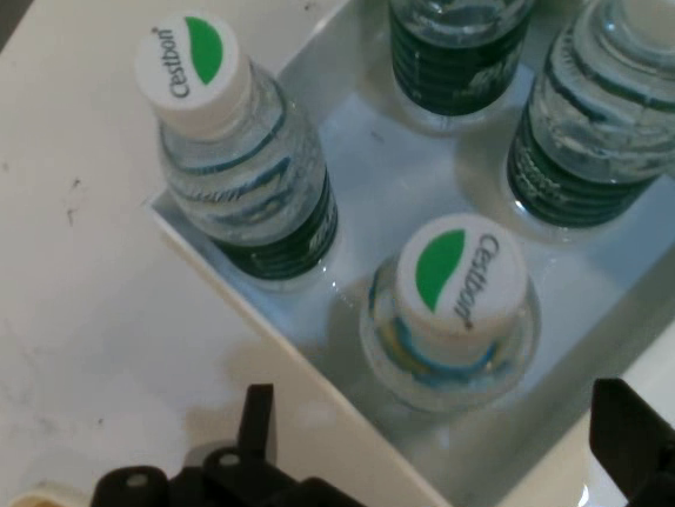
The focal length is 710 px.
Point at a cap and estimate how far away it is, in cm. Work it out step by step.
Position in the image: (193, 71)
Endpoints: (149, 102), (241, 50)
Span in the image = √((241 - 149)² + (102 - 50)²) = 106 px
Actual span ≈ 3.0 cm
Depth = focal length · actual span / span in the image = 710 · 3.0 / 106 = 20.1 cm
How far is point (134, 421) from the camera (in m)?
0.381
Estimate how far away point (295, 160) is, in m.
0.253
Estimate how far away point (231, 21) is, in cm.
42.4
